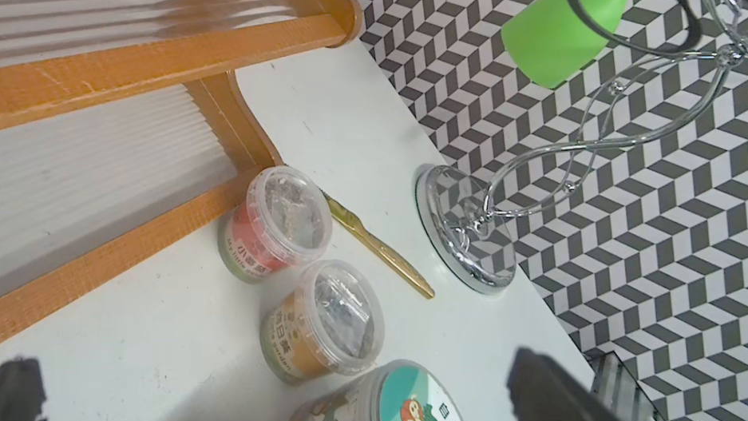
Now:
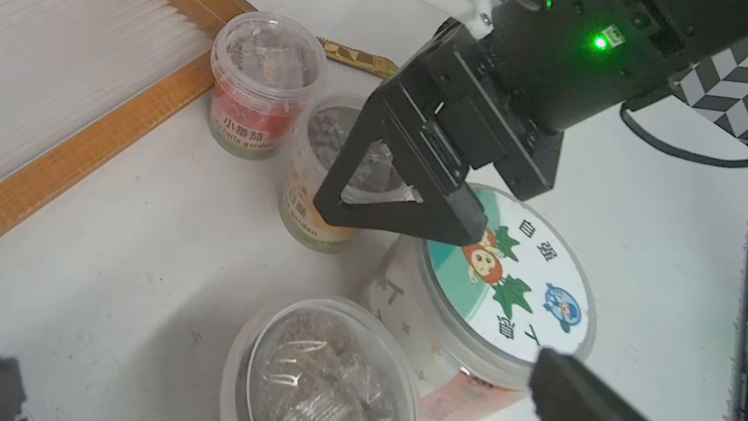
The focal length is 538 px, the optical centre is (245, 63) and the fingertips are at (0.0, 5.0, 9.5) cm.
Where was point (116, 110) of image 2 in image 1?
[162, 217]
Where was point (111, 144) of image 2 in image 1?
[152, 245]
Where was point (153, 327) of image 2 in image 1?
[155, 419]
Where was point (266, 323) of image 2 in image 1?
out of view
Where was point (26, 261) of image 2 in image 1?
[69, 334]
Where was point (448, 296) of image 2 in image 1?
out of view
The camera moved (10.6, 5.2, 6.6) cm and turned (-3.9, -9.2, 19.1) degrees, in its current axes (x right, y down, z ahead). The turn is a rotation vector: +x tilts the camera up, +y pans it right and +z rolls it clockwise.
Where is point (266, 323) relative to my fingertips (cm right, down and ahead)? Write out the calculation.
In image 1: out of view, so can't triangulate
Estimated depth ≈ 21.3 cm
Right of the camera ≈ 0.8 cm
Down from the camera ≈ 9.6 cm
Offset = (right, down, depth) − fingertips = (0.8, 9.6, 21.3) − (0.0, 5.0, 9.5) = (0.8, 4.6, 11.8) cm
Between the fingers? no
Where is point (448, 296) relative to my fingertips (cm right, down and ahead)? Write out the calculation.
In image 1: out of view, so can't triangulate
Estimated depth ≈ 21.3 cm
Right of the camera ≈ 7.9 cm
Down from the camera ≈ 8.6 cm
Offset = (right, down, depth) − fingertips = (7.9, 8.6, 21.3) − (0.0, 5.0, 9.5) = (7.9, 3.6, 11.8) cm
Between the fingers? no
